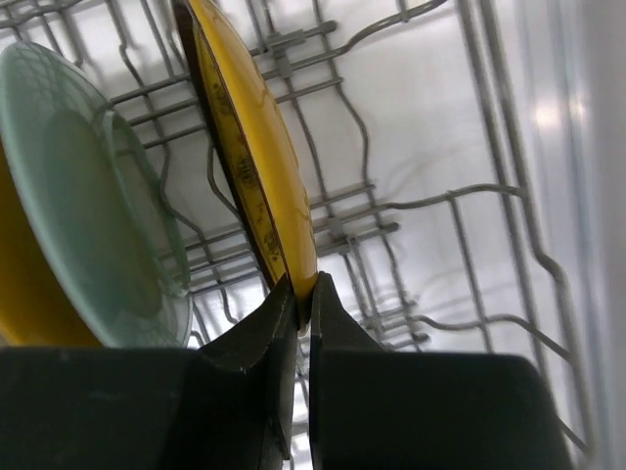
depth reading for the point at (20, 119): 4.8 in
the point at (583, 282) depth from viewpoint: 11.3 in
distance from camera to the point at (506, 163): 10.2 in
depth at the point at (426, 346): 11.3 in
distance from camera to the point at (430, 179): 10.2 in
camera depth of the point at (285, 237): 4.7 in
